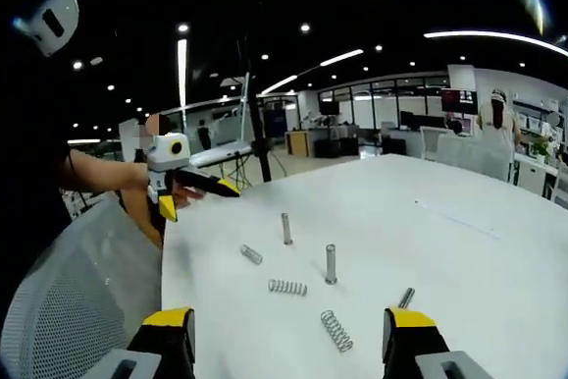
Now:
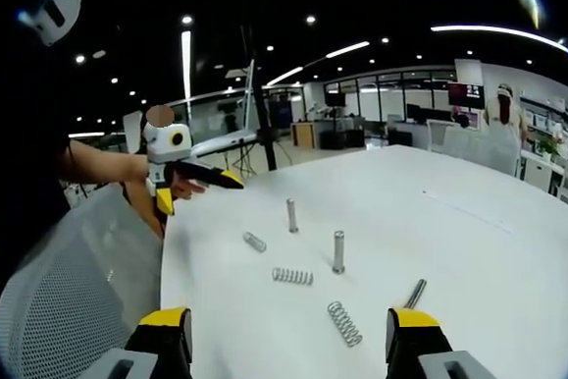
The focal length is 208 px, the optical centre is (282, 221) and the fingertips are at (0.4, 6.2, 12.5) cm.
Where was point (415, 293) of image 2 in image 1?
[404, 301]
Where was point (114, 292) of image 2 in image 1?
[114, 300]
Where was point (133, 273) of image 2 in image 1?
[132, 282]
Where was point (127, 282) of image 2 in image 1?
[126, 292]
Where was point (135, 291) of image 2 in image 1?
[135, 300]
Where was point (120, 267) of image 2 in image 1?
[119, 277]
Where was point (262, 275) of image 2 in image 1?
[258, 286]
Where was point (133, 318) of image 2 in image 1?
[134, 326]
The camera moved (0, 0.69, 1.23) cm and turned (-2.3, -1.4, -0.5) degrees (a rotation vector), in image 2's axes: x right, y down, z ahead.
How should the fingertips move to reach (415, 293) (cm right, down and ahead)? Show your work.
In image 1: (404, 301)
Lens distortion: too large to triangulate
Depth by eye ≈ 19.1 cm
Right of the camera ≈ 15.2 cm
Down from the camera ≈ 8.2 cm
From the fingertips = (right, down, depth) - fingertips = (15.2, 8.2, 19.1) - (0.4, 6.2, 12.5) = (14.8, 2.0, 6.6) cm
Between the fingers? no
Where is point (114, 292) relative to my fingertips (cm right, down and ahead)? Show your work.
In image 1: (114, 300)
Lens distortion: too large to triangulate
Depth by eye ≈ 19.1 cm
Right of the camera ≈ -21.6 cm
Down from the camera ≈ 9.1 cm
From the fingertips = (right, down, depth) - fingertips = (-21.6, 9.1, 19.1) - (0.4, 6.2, 12.5) = (-22.0, 2.9, 6.6) cm
Between the fingers? no
